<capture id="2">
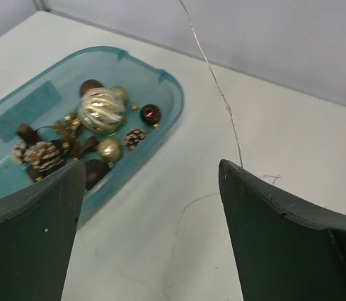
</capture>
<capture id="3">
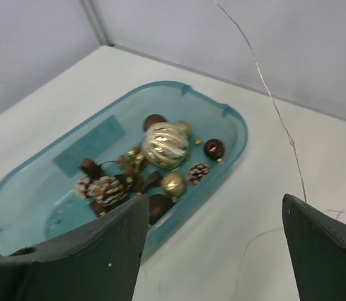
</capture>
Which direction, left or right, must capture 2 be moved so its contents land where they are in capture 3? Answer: right
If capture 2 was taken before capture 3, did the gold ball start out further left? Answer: yes
